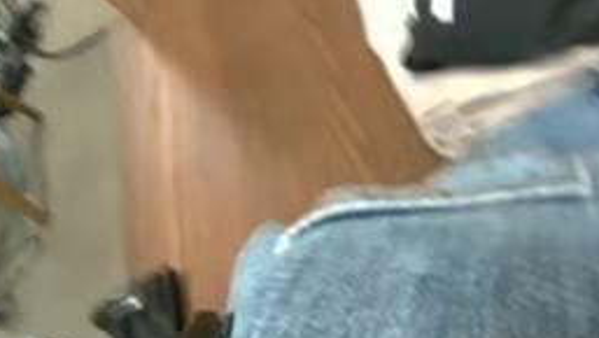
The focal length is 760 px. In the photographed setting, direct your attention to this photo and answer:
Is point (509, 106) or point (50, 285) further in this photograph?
point (50, 285)

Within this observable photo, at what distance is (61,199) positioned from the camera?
214.5 centimetres

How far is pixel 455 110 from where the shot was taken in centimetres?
60.5

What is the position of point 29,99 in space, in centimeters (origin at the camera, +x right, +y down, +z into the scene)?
(-91.6, -23.5, 248.6)

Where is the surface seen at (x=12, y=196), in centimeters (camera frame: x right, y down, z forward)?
(-78.5, 7.6, 203.3)

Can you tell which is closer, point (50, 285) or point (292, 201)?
point (292, 201)

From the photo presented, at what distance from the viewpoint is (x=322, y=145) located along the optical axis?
704 millimetres

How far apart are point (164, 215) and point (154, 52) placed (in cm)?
23.7

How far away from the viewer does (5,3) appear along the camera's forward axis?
289.8 cm

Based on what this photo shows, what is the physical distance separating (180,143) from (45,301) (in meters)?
1.342

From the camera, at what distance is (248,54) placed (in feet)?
2.673

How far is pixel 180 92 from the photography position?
838 mm

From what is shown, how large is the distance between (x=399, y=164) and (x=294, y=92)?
0.152m

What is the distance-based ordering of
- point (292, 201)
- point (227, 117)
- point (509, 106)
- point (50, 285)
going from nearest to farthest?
point (509, 106), point (292, 201), point (227, 117), point (50, 285)

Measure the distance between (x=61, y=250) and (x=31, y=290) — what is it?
127 millimetres

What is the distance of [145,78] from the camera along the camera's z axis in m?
0.881

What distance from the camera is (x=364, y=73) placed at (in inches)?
28.52
